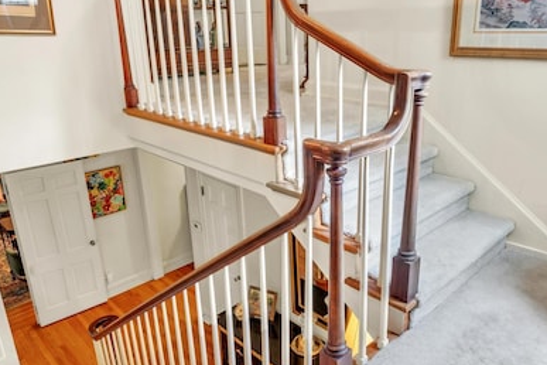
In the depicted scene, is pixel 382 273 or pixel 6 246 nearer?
pixel 382 273

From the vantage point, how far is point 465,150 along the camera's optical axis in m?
2.70

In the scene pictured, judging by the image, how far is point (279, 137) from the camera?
2223 millimetres

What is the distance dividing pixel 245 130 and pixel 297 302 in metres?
2.93

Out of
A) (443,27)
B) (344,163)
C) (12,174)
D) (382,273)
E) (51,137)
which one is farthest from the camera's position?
(12,174)

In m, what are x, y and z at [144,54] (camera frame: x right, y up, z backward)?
(-0.93, 0.94, -3.28)

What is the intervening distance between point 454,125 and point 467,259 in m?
0.96

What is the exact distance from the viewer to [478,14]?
2.44 m

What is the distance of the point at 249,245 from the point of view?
1.52 m

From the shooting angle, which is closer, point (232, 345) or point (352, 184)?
point (232, 345)

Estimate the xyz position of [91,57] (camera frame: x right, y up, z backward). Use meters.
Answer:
(-1.39, 0.97, -3.50)

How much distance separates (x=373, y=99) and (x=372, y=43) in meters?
0.43

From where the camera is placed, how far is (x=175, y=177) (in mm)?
5988

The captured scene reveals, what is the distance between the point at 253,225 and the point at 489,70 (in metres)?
3.13

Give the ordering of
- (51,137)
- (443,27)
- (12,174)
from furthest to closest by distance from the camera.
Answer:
1. (12,174)
2. (51,137)
3. (443,27)

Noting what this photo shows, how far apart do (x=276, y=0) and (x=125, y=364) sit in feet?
7.90

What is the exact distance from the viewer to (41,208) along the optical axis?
16.0 ft

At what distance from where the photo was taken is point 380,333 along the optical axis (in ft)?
5.84

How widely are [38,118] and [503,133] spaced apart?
3.24 m

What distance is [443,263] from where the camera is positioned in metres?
2.13

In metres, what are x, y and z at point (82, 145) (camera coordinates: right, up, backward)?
(-1.50, 0.30, -3.62)

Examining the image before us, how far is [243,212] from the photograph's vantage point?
198 inches

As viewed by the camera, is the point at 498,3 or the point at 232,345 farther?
the point at 498,3
